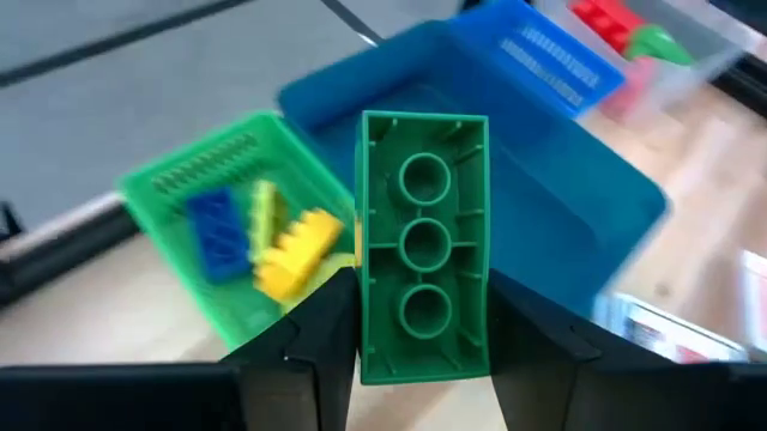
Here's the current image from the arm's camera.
Input: need width of the blue brick
Answer in centimetres.
Output: 3.1
Input: Find the distance between the blue brick and the camera. Answer in centimetres.
Output: 27.5
